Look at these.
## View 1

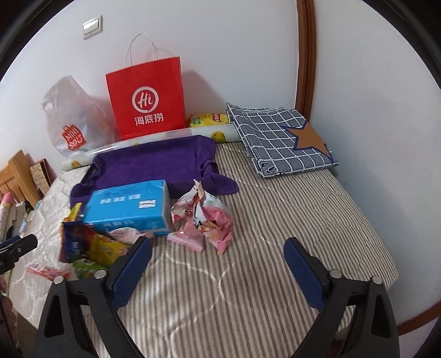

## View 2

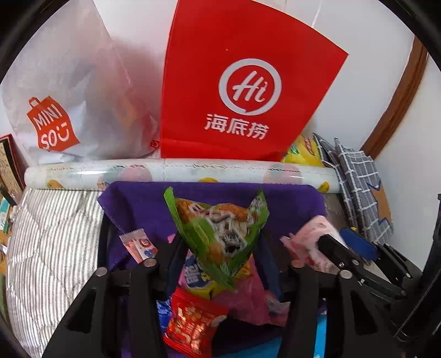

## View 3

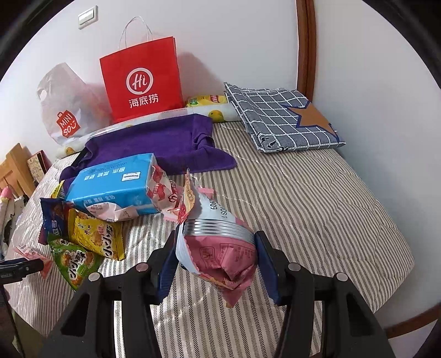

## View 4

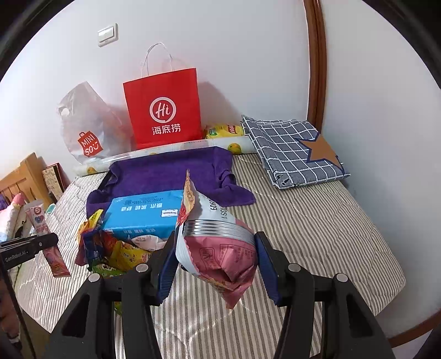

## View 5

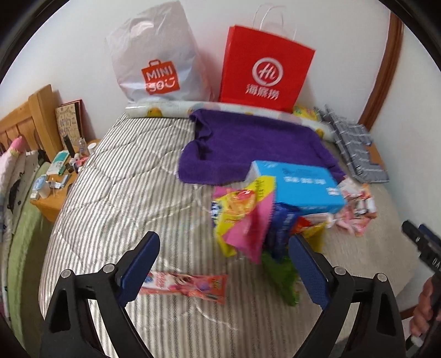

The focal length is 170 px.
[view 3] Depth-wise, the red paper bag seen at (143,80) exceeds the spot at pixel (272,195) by 11.9cm.
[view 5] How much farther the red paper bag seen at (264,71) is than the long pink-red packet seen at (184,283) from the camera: 22.1cm.
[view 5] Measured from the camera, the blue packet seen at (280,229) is 16.1cm away.
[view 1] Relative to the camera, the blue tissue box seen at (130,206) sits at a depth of 23.5cm.
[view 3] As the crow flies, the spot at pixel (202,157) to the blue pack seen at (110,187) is 15.6cm.
